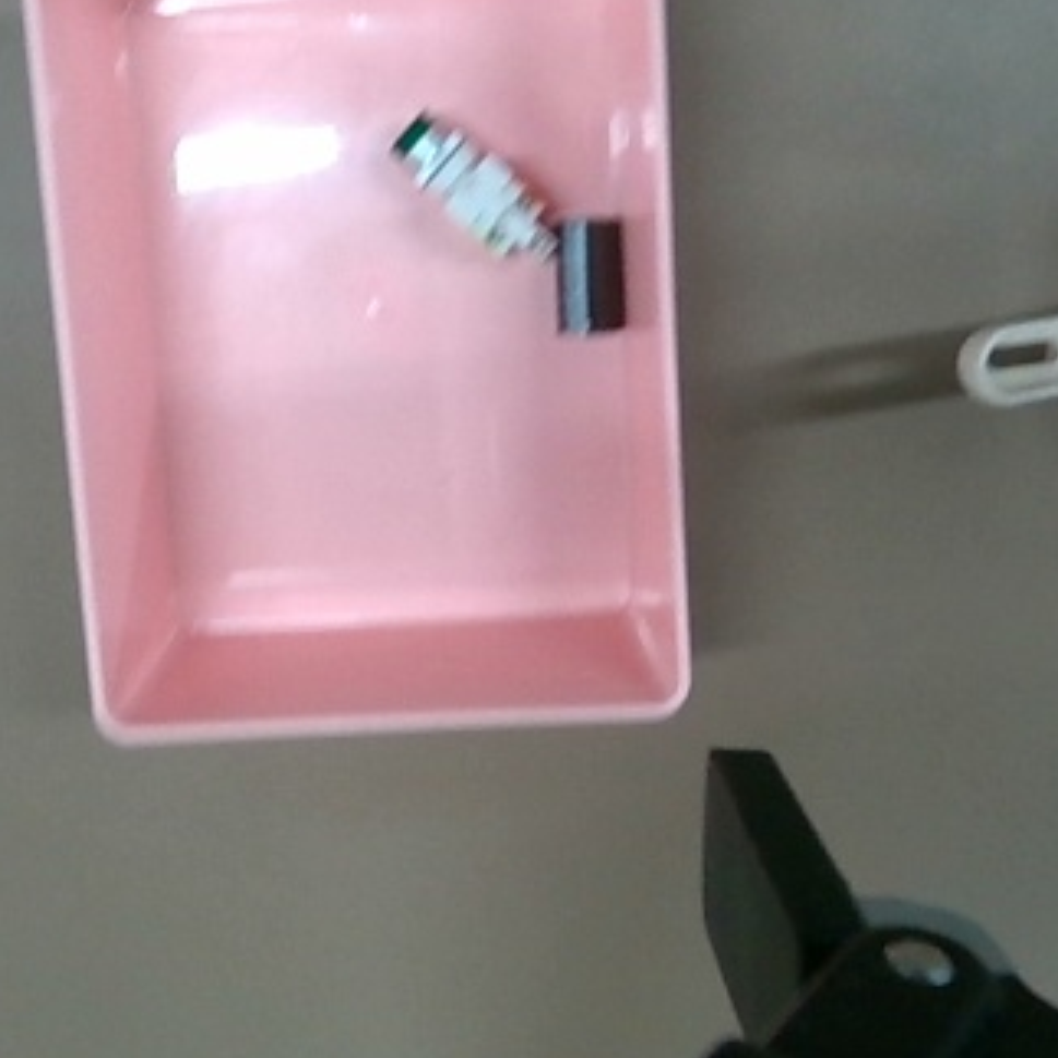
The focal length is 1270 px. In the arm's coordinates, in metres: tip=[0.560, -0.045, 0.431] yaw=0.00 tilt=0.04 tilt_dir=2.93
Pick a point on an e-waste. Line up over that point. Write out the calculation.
E-waste: pixel (476, 191)
Going straight down, the gripper lands at: (429, 407)
Offset right in the picture ~ 0.023 m
Offset up in the picture ~ 0.097 m
Picture right, in the arm's axes = (cos(yaw), sin(yaw)) = (cos(0.00), sin(0.00)) = (1.000, 0.000)
Picture up, in the arm's axes = (-sin(yaw), cos(yaw)) = (0.000, 1.000)
Move = offset right * picture right + offset up * picture up = 0.023 * (1.000, 0.000) + 0.097 * (0.000, 1.000) = (0.023, 0.097) m
Goal = tip + move = (0.560, -0.045) + (0.023, 0.097) = (0.583, 0.052) m
Length of the move = sqrt(0.023**2 + 0.097**2) = 0.100 m
Already lined up (within 0.02 m)? 0.100 >= 0.02, so no
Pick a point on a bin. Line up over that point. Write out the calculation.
Bin: pixel (109, 368)
Going straight down, the gripper lands at: (429, 407)
Offset right in the picture ~ -0.131 m
Offset up in the picture ~ 0.025 m
Picture right, in the arm's axes = (cos(yaw), sin(yaw)) = (cos(0.00), sin(0.00)) = (1.000, 0.000)
Picture up, in the arm's axes = (-sin(yaw), cos(yaw)) = (0.000, 1.000)
Move = offset right * picture right + offset up * picture up = -0.131 * (1.000, 0.000) + 0.025 * (0.000, 1.000) = (-0.131, 0.025) m
Goal = tip + move = (0.560, -0.045) + (-0.131, 0.025) = (0.429, -0.020) m
Length of the move = sqrt((-0.131)**2 + 0.025**2) = 0.133 m
Already lined up (within 0.02 m)? 0.133 >= 0.02, so no
